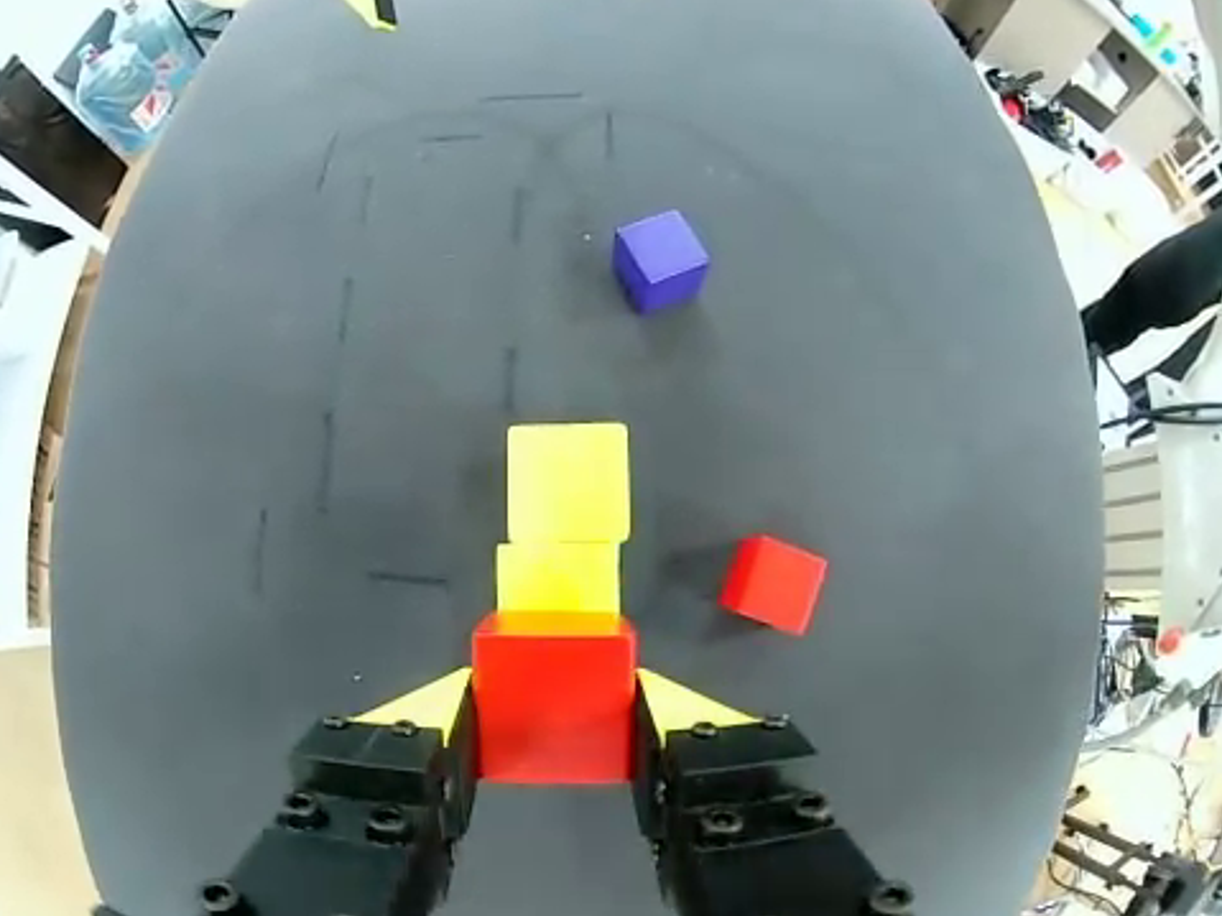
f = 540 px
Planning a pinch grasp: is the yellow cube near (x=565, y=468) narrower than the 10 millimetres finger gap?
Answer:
nope
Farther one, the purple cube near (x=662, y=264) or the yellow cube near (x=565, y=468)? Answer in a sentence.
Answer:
As for the purple cube near (x=662, y=264) and the yellow cube near (x=565, y=468), the farther away is the purple cube.
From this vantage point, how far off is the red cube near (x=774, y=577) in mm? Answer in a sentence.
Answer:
The z-distance from the camera to the red cube near (x=774, y=577) is 188 millimetres.
